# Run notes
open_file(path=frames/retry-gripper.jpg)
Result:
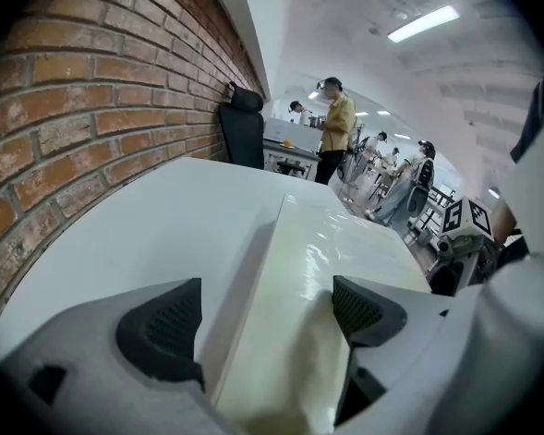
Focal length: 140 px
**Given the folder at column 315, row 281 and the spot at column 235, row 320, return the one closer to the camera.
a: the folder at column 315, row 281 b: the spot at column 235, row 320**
a: the folder at column 315, row 281

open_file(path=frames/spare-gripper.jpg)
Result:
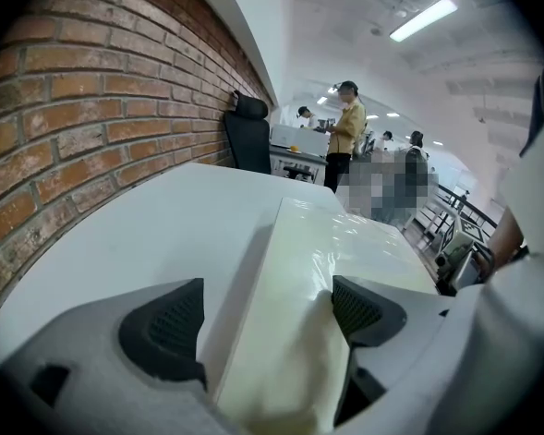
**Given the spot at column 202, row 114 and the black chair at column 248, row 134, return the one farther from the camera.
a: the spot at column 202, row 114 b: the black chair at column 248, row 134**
b: the black chair at column 248, row 134

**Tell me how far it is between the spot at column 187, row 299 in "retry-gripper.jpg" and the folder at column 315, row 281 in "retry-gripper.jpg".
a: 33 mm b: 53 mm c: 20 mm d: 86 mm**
d: 86 mm

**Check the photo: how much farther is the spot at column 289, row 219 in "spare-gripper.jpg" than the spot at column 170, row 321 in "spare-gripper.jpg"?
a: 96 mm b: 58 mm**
a: 96 mm

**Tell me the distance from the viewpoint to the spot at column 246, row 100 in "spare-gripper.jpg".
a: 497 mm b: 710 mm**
b: 710 mm

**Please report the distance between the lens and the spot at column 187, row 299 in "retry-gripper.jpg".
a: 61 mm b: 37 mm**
a: 61 mm

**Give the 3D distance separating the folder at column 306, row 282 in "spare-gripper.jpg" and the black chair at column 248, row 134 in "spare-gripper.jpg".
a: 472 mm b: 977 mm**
b: 977 mm

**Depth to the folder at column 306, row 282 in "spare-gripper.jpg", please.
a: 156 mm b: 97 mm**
b: 97 mm

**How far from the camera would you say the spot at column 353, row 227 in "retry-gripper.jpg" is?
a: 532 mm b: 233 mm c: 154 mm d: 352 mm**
c: 154 mm

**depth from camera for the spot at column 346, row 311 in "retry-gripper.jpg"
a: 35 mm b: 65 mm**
b: 65 mm

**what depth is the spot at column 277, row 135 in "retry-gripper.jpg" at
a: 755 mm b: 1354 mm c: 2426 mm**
b: 1354 mm

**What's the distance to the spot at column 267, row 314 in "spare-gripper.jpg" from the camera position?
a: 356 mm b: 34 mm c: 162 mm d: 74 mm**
d: 74 mm

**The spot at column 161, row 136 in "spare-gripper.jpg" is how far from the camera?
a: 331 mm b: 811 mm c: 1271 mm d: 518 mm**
a: 331 mm

